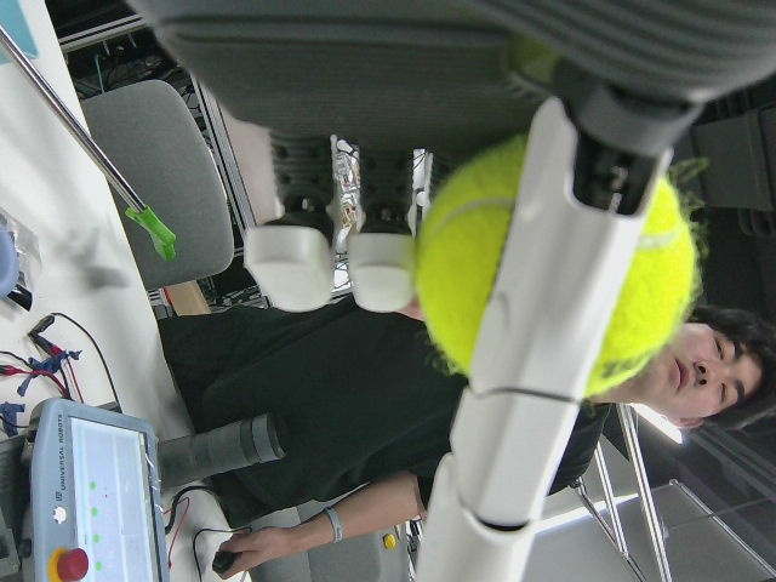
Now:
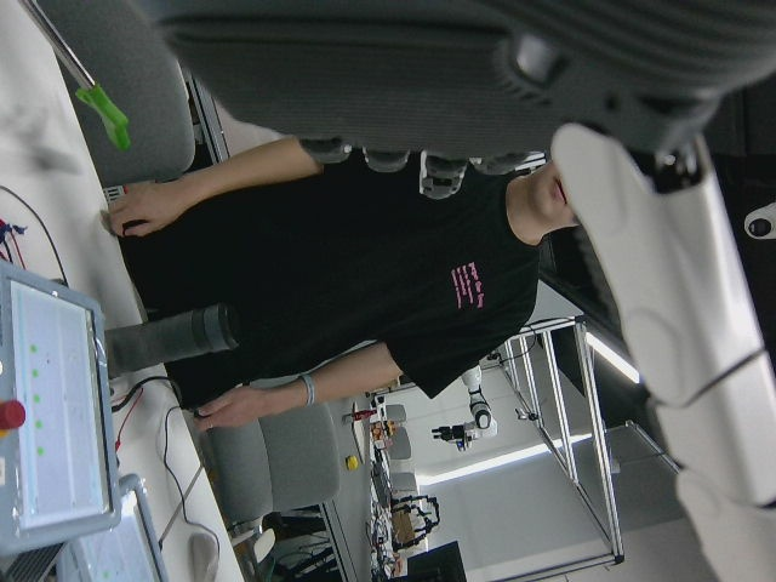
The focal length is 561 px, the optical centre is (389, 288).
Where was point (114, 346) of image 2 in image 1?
[164, 460]
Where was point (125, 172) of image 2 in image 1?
[166, 275]
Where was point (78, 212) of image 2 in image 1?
[127, 326]
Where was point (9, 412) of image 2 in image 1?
[73, 565]
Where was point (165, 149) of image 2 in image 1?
[205, 250]
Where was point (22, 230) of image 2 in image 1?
[77, 355]
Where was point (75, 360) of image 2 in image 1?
[131, 489]
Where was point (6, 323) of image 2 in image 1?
[68, 464]
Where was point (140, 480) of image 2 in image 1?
out of view
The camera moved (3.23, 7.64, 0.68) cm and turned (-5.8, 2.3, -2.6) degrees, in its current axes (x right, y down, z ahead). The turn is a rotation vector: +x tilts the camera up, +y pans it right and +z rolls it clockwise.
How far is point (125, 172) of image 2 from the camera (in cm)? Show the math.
Match in image 1: (166, 275)
Lens distortion: small
Corrected for the turn = (166, 275) rotated by (5.8, -2.3, 2.6) degrees = (140, 206)
Disparity in y = 206 - 172 = 34 px
Pixels from centre = 206 - 288 = -82 px
Depth = (focal length × move down - pixels from centre × move ahead) / disparity = (561 × 7.64 - (-82) × 0.68) / 34 = (4286.04 - (-55.76)) / 34 = 4341.8 / 34 = 127.7 cm
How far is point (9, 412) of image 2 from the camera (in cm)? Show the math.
Match in image 1: (73, 565)
Lens distortion: small
Corrected for the turn = (73, 565) rotated by (5.8, -2.3, 2.6) degrees = (46, 489)
Disparity in y = 489 - 412 = 77 px
Pixels from centre = 489 - 288 = 201 px
Depth = (focal length × move down - pixels from centre × move ahead) / disparity = (561 × 7.64 - 201 × 0.68) / 77 = (4286.04 - 136.68) / 77 = 4149.36 / 77 = 53.9 cm
